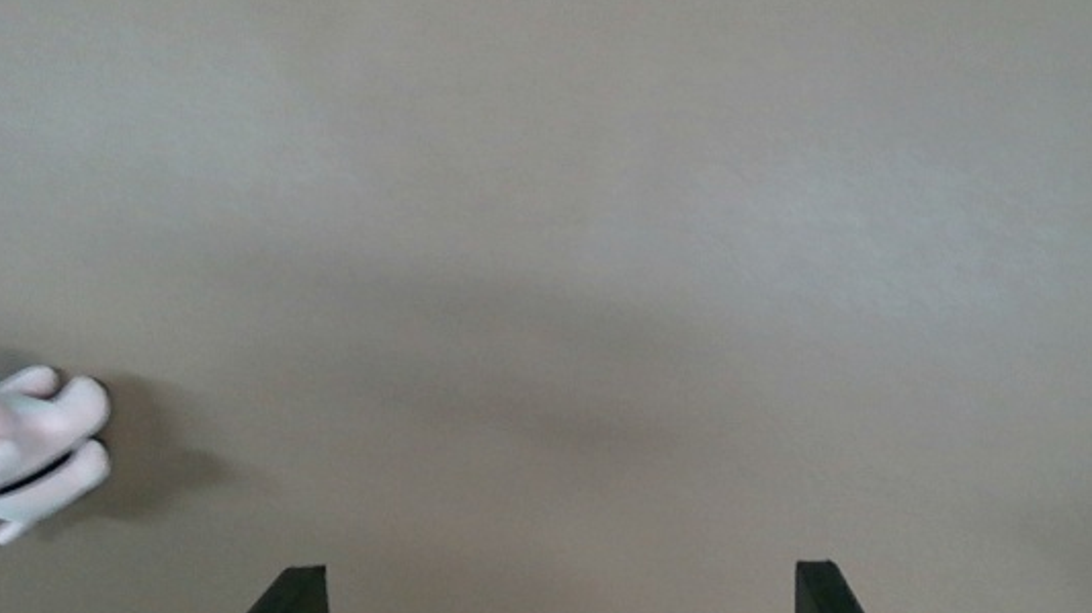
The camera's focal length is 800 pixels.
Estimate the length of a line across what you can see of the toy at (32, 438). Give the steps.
True span: about 12.4 cm
Edges: (32, 368), (32, 523)
Apparent span = 523 - 368 = 155 px
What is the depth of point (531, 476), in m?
0.609
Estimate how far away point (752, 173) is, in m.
0.580
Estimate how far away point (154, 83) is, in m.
0.641
